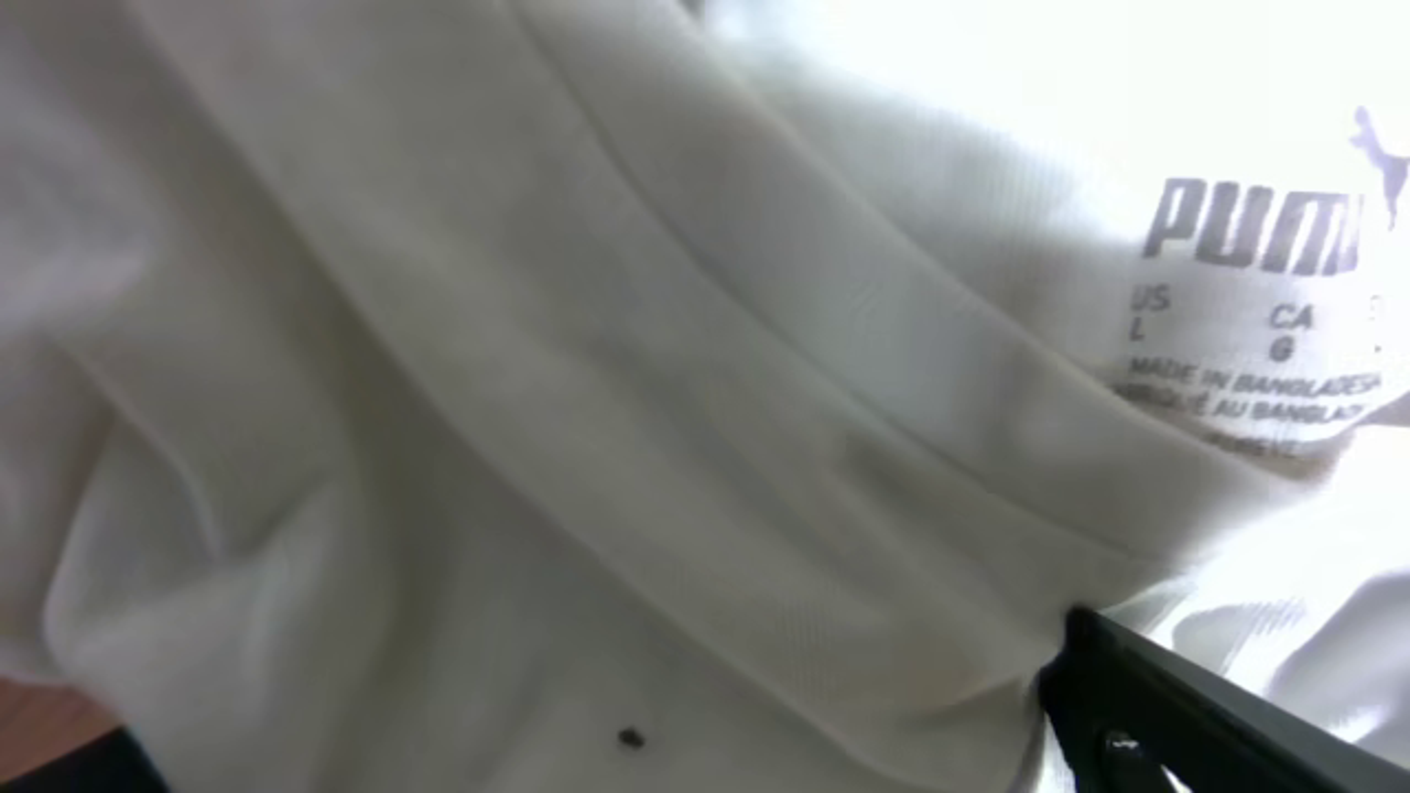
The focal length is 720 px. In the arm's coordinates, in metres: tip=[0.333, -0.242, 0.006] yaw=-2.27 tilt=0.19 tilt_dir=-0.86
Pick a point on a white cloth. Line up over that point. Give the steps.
White cloth: pixel (536, 448)
Going straight down, the gripper lands at: (704, 651)
Error right in the picture ≈ -0.021 m
Error up in the picture ≈ 0.028 m
Picture right, in the arm's axes = (cos(yaw), sin(yaw)) = (cos(-2.27), sin(-2.27)) = (-0.644, -0.765)
Picture up, in the arm's axes = (-sin(yaw), cos(yaw)) = (0.765, -0.644)
Move = error right × picture right + error up × picture up = -0.021 × (-0.644, -0.765) + 0.028 × (0.765, -0.644) = (0.035, -0.002) m
Goal = tip + move = (0.333, -0.242) + (0.035, -0.002) = (0.368, -0.244) m
Distance to move = √(0.035² + (-0.002)²) = 0.035 m
Lined up before the move (within 0.02 m)? 0.035 ≥ 0.02, so no
